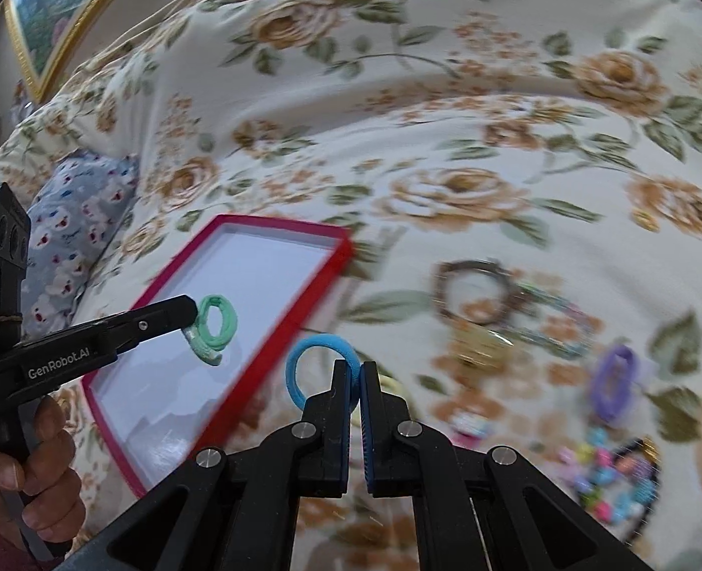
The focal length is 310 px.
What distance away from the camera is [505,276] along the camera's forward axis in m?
0.214

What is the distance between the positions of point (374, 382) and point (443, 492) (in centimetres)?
5.5

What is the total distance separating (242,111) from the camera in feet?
1.640

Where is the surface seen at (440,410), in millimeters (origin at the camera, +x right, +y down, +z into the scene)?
(54, 75, 169)

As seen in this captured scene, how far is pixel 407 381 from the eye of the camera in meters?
0.189

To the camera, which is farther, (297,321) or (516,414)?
(297,321)

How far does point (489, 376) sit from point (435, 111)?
0.416 metres

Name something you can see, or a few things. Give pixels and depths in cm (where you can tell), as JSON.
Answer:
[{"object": "green hair tie", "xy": [215, 329]}, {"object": "purple hair tie", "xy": [612, 384]}, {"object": "bedspread", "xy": [445, 121], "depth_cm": 39.7}, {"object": "blue hair tie", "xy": [317, 372]}, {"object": "red box", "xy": [265, 317], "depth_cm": 27.0}]

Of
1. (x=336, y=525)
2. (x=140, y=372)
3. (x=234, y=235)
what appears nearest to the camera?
(x=336, y=525)

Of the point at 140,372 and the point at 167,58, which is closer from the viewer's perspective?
the point at 140,372

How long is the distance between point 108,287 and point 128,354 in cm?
29.9

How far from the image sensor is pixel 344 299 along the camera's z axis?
25.8 centimetres

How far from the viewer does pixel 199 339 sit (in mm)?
171

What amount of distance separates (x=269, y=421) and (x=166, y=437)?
11.0 centimetres

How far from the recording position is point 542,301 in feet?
0.622

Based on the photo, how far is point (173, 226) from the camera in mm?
522

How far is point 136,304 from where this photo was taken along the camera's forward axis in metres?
0.306

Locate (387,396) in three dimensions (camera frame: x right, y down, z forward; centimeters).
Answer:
(1.2, 3.7, 9.9)
